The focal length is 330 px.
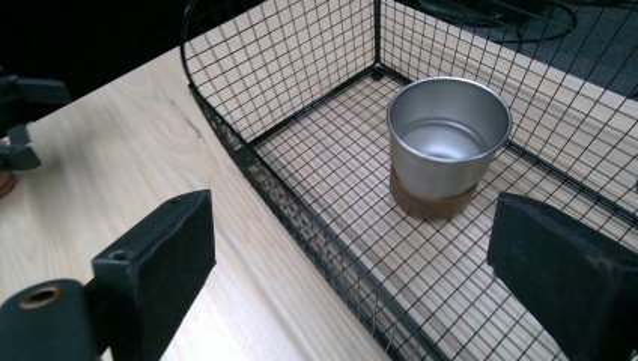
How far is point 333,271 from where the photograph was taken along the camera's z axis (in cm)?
25.7

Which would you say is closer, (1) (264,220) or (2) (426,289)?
(2) (426,289)

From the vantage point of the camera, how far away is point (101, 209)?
333 millimetres

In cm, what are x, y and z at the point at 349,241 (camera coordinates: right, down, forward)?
(2.6, 5.1, 27.3)

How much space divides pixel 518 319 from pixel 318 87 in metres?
0.30

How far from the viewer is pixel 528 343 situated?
214 millimetres

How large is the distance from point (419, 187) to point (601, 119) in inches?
8.39

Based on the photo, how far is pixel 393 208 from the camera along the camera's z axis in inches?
11.21

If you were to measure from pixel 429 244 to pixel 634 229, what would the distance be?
0.15 meters

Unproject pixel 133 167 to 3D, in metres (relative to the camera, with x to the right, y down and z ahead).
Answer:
(-0.206, -0.014, 0.361)

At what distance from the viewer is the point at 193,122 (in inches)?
15.31

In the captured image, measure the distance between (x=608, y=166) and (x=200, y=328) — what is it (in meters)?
0.36

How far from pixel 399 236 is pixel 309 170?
107 millimetres

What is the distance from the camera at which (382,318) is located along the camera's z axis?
23.6 cm

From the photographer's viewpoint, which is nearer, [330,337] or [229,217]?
[330,337]

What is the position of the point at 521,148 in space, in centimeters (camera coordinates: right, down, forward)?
(18.3, -2.9, 29.4)

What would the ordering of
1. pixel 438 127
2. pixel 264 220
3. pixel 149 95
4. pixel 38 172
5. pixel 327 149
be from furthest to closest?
1. pixel 149 95
2. pixel 38 172
3. pixel 327 149
4. pixel 264 220
5. pixel 438 127

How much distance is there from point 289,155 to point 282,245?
9.8 centimetres

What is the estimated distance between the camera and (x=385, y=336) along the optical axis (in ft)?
0.75

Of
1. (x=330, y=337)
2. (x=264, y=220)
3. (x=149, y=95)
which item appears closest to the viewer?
(x=330, y=337)

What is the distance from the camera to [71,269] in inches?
11.70

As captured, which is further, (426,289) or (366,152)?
(366,152)

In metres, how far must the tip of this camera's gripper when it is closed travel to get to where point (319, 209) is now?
0.18

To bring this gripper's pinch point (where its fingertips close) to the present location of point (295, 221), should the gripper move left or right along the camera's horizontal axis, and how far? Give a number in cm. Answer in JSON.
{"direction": "left", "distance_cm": 2.9}

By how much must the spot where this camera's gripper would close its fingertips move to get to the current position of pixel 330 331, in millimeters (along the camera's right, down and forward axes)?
(0, 104, 125)

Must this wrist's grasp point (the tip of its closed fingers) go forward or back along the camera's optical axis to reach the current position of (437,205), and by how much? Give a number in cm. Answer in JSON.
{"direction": "forward", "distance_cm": 13.3}

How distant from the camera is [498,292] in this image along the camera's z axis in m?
0.23
